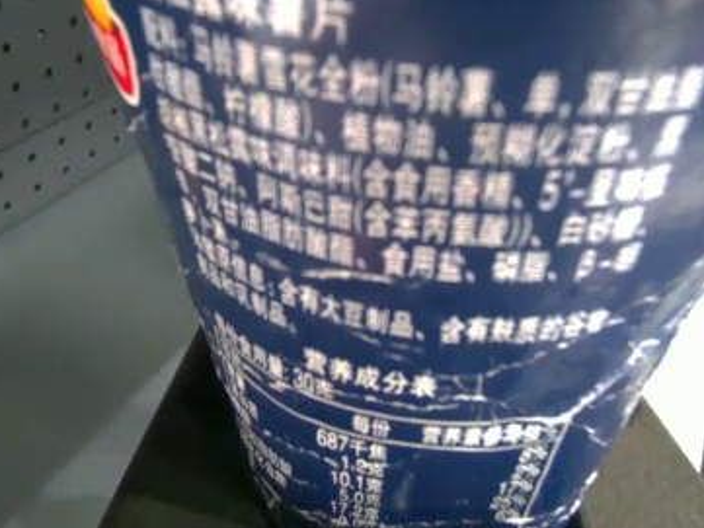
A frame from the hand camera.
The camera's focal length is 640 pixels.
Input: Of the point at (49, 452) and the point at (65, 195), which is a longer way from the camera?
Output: the point at (65, 195)
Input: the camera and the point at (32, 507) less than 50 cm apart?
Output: yes
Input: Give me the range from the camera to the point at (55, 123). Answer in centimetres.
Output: 41.0 cm
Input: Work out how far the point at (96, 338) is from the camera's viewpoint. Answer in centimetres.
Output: 36.5 cm
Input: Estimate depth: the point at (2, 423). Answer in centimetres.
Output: 31.7 cm
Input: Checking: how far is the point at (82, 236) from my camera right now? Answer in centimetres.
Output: 42.0 cm
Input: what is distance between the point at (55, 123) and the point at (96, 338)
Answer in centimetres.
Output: 14.9 cm
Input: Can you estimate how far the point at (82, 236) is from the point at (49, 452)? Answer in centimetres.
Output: 15.9 cm
